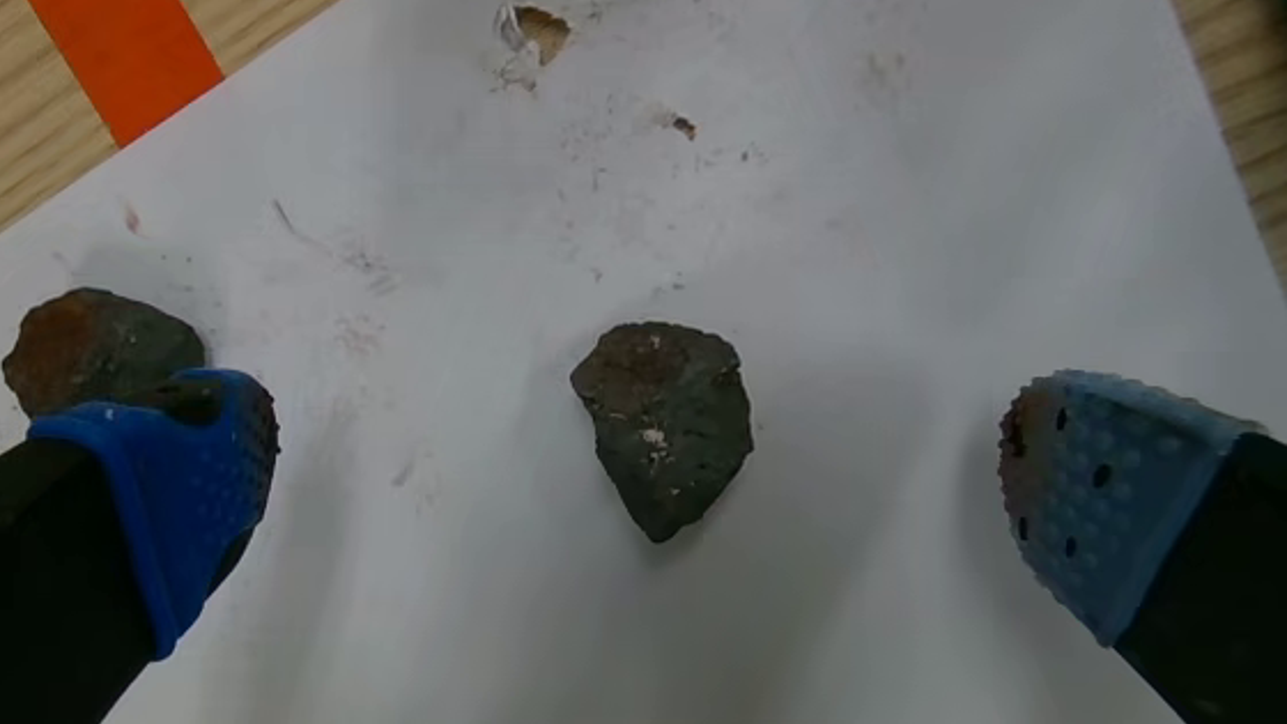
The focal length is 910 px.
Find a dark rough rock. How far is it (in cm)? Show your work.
Pixel: (660, 389)
Opposite edges: (627, 324), (714, 499)
Apparent span = √((714 - 627)² + (499 - 324)²) = 195 px
Actual span ≈ 2.7 cm
Depth = focal length × actual span / apparent span = 910 × 2.7 / 195 = 12.6 cm
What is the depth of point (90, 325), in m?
0.128
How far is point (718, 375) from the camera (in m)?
0.119
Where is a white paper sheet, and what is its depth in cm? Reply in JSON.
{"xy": [463, 711], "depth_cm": 15.1}
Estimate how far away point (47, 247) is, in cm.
13.8
